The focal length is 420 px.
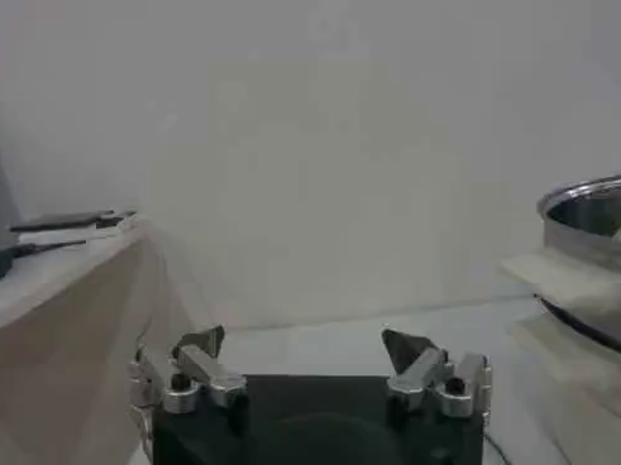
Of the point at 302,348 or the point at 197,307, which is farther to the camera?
the point at 197,307

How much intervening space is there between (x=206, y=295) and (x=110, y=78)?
0.382m

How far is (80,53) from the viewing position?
0.628 meters

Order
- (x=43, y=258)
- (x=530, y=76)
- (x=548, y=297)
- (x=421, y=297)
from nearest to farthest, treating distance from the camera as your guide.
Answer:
1. (x=548, y=297)
2. (x=43, y=258)
3. (x=530, y=76)
4. (x=421, y=297)

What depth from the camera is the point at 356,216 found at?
66.4 cm

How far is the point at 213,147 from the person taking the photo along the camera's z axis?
2.136ft

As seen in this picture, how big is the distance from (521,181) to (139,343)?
2.248 feet

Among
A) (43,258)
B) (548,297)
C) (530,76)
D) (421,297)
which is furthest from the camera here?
(421,297)

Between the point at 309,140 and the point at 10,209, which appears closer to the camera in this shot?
the point at 309,140

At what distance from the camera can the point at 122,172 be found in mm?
668

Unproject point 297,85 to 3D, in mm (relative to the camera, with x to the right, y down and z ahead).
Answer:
(-20, -220, 623)

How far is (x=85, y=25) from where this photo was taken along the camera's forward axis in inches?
24.36

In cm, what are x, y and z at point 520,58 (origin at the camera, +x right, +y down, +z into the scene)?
(29.2, -24.3, 59.8)

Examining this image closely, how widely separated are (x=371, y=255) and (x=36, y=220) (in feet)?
1.855

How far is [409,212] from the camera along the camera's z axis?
659 millimetres

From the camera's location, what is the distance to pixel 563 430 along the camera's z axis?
38.2 centimetres

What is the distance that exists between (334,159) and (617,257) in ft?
1.394

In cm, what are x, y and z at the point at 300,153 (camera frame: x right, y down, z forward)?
(-1.7, -12.2, 64.6)

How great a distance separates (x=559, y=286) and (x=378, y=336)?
1.217ft

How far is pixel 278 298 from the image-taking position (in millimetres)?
705

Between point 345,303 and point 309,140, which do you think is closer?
point 309,140

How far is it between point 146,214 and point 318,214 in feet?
0.943

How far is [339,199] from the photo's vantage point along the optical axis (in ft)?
2.164
